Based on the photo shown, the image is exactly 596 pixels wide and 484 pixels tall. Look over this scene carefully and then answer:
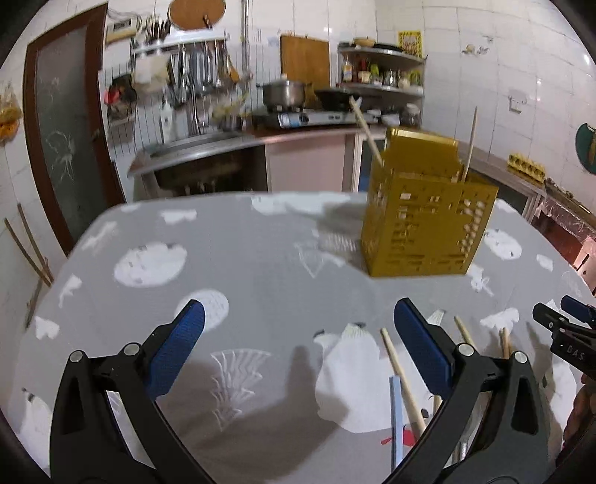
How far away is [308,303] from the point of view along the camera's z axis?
0.771ft

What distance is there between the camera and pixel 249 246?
1.020 feet

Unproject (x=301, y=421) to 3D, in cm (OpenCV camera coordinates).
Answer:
(0.3, 14.1, 13.4)

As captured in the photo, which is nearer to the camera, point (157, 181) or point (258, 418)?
point (258, 418)

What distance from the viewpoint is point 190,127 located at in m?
1.19

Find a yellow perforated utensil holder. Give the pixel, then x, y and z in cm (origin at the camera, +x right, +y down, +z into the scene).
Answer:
(425, 220), at (13.5, -1.8, 21.9)

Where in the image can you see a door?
(63, 141)

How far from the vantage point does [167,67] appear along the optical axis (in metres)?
0.86

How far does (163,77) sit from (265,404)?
55.69 inches

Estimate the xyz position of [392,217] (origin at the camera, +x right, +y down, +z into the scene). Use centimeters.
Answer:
(9.5, -2.0, 22.0)

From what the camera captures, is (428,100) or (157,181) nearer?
(157,181)

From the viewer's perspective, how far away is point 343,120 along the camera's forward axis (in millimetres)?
1214

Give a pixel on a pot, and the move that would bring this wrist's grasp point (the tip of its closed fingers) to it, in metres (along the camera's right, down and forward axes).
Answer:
[282, 93], offset (-0.081, -0.813, 0.939)

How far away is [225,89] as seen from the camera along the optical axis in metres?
1.16

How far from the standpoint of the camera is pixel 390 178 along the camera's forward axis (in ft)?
0.65

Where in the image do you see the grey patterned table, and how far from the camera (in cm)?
[242,260], 28.8 cm

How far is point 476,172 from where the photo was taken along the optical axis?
0.95 m

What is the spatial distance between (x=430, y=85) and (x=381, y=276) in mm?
1991

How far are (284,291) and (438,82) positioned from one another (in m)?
2.05

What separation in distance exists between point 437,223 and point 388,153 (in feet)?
0.33

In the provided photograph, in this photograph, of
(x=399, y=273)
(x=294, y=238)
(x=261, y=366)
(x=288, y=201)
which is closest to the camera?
(x=261, y=366)

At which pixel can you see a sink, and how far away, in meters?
[194,148], 0.878 meters

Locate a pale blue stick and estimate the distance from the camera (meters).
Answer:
[396, 416], 0.129 meters
